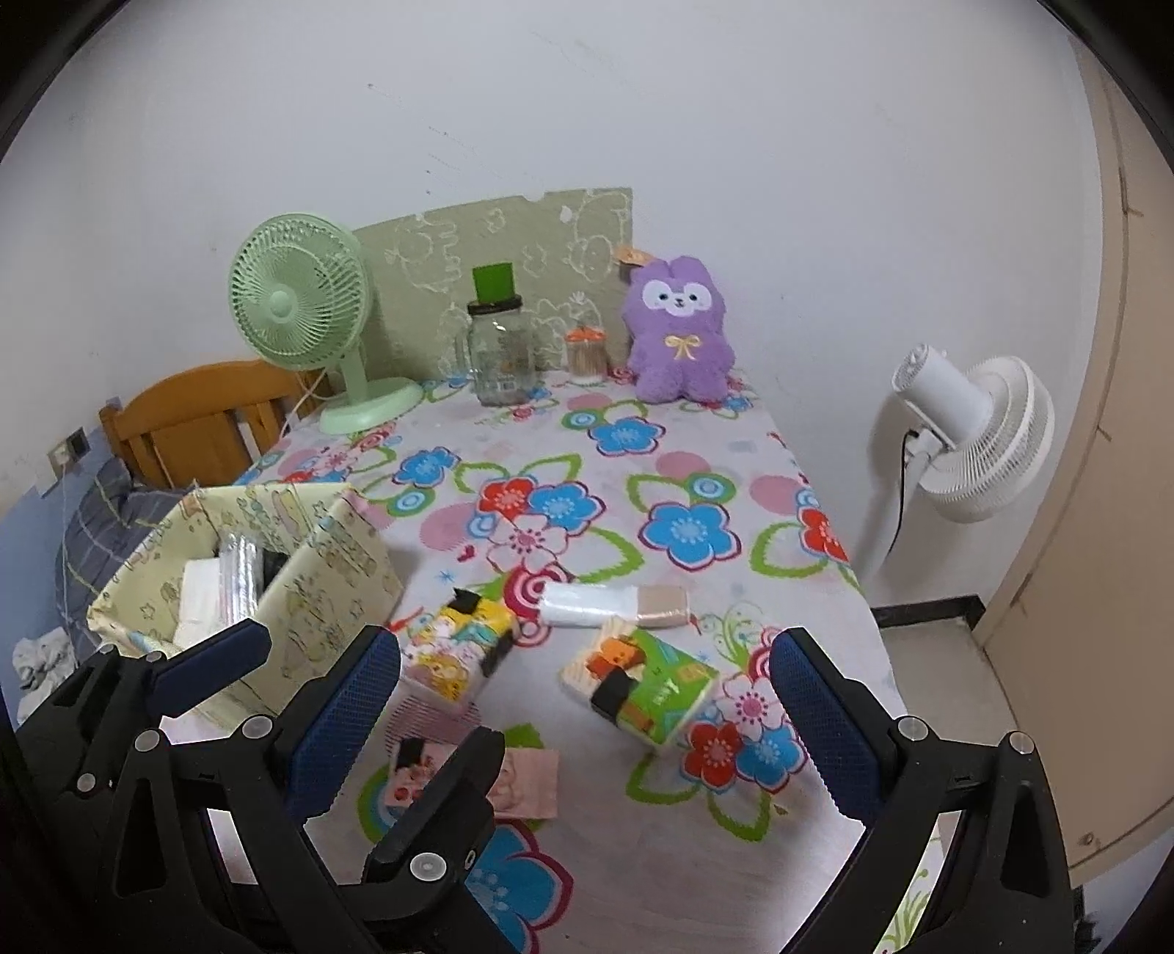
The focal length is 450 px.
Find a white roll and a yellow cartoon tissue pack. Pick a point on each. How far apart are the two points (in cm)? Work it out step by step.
White roll: pixel (588, 604), depth ≈ 27.2 cm
Yellow cartoon tissue pack: pixel (459, 650), depth ≈ 23.8 cm
Difference across the image ≈ 7.5 cm
Depth difference = 27.2 − 23.8 = 3.4 cm
Straight-line distance = √(difference across the image² + depth difference²) = √(7.5² + 3.4²) = 8.2 cm
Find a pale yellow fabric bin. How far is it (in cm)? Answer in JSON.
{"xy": [331, 580], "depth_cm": 22.6}
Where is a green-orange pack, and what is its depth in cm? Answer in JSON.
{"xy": [645, 679], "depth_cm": 21.7}
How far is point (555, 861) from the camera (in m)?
0.160
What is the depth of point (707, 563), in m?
0.316
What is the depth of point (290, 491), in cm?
26.4
